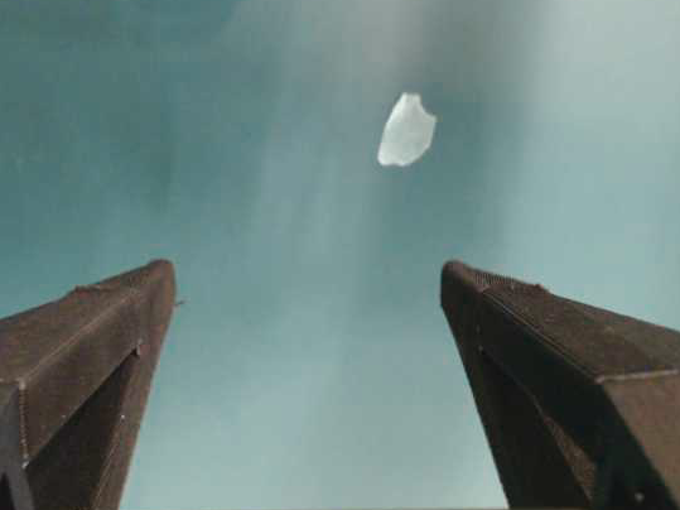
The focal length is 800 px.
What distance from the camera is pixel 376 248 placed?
0.19 m

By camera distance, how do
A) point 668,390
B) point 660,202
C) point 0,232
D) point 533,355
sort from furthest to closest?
point 660,202 → point 0,232 → point 533,355 → point 668,390

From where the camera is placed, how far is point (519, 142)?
19.6cm

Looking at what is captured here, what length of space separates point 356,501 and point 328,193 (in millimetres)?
73

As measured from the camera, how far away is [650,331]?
0.12 meters

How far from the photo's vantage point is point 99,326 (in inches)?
4.59

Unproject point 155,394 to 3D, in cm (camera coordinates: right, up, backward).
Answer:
(-4.2, -3.2, -18.4)

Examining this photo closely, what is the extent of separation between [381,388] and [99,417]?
3.02 inches

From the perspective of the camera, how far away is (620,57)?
0.20 metres

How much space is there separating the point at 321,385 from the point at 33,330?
8.9cm

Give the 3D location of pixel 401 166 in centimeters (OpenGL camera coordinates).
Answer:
(1.5, 2.1, -19.2)

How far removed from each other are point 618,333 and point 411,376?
8.3cm

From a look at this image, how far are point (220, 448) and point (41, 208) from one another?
6.9 cm

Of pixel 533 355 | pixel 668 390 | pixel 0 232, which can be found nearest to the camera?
pixel 668 390

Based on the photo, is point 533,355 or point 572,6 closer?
point 533,355

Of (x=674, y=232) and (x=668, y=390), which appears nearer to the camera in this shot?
(x=668, y=390)

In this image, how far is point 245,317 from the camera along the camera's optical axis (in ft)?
0.61

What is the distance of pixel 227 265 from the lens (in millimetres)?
187

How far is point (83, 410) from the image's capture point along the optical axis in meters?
0.13

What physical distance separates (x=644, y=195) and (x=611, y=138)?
16 mm

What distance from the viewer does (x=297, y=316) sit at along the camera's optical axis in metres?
0.19

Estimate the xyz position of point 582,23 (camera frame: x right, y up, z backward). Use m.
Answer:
(0.060, 0.057, -0.199)
